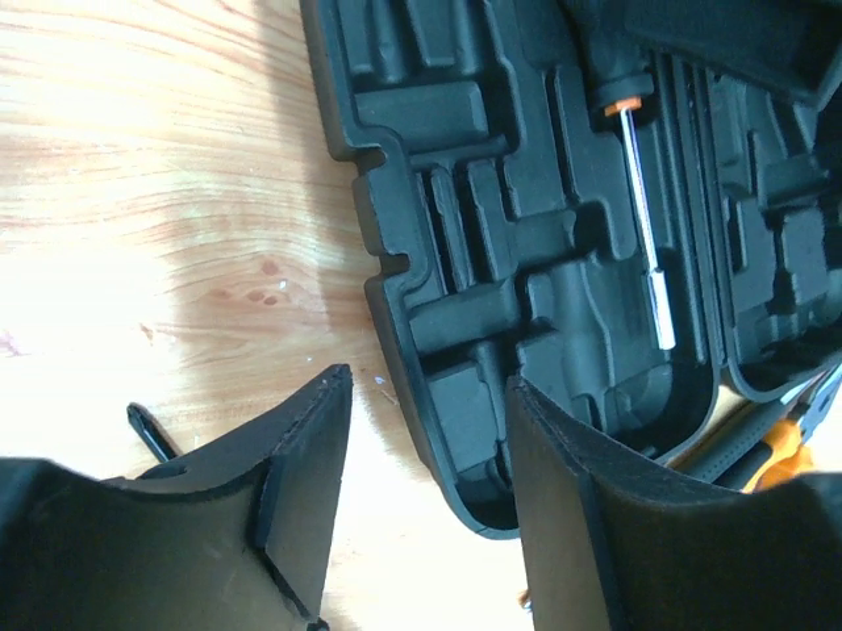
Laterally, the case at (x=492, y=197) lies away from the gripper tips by 2.2 centimeters to the right.
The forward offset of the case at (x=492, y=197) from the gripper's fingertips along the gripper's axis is 7.0 centimeters.
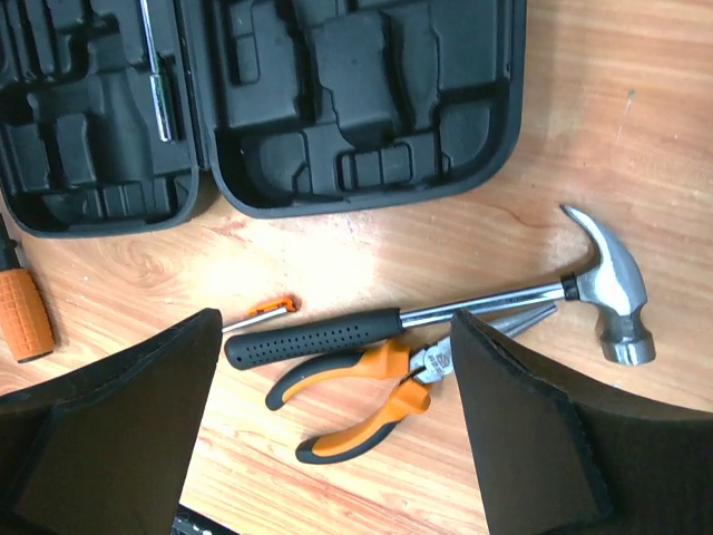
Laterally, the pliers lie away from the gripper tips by 4.1 centimeters to the right.
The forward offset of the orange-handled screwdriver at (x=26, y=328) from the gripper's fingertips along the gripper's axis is 7.5 centimeters.
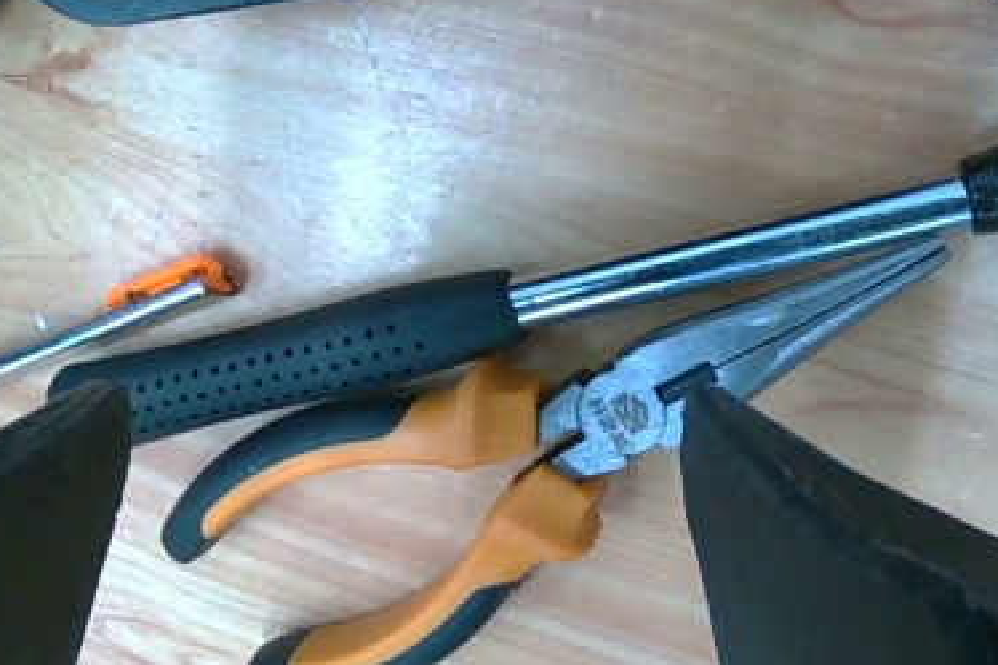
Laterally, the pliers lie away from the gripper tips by 3.5 centimeters to the right.
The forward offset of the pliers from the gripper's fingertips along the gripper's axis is 1.9 centimeters.
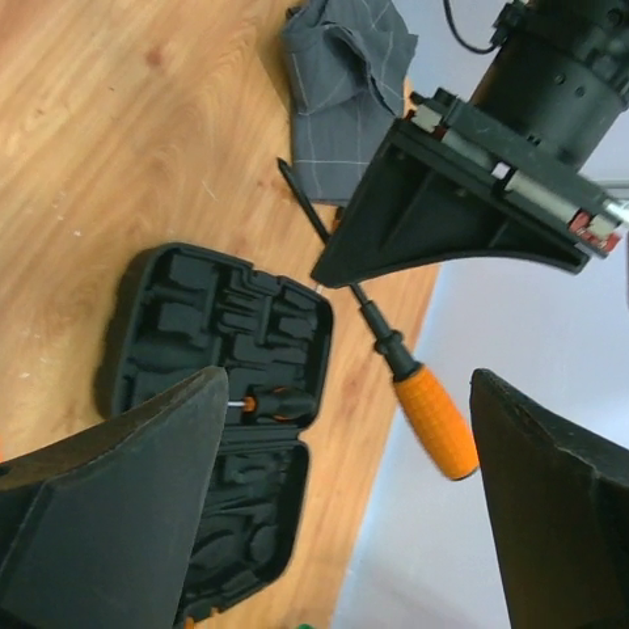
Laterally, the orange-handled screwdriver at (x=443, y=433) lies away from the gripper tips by 4.4 centimeters to the right.
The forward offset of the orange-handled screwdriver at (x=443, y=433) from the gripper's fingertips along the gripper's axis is 3.9 centimeters.
